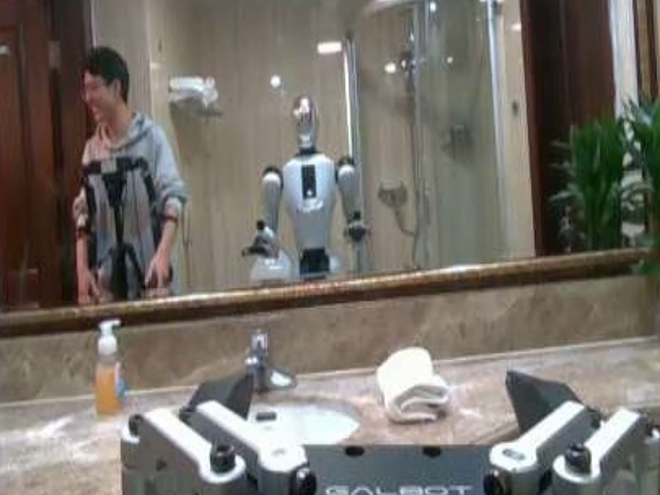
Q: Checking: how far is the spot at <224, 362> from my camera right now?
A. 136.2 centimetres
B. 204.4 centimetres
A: A
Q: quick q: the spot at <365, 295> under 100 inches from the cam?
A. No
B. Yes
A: B
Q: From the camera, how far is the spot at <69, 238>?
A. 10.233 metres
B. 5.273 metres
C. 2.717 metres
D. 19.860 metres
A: C
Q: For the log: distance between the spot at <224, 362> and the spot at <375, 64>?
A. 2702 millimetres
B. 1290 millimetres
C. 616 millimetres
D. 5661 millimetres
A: A
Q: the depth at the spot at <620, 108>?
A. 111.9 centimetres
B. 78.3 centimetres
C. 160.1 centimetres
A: C
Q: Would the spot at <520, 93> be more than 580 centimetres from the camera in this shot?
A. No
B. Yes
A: A
